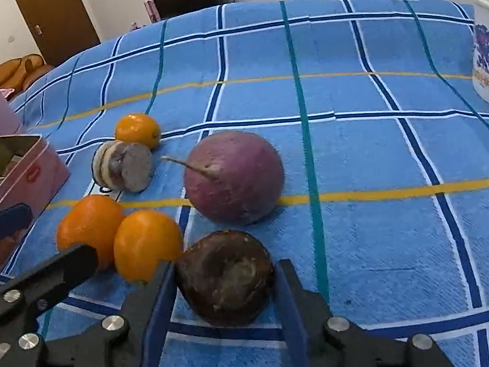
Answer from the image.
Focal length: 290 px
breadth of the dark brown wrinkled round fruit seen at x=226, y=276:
3.8cm
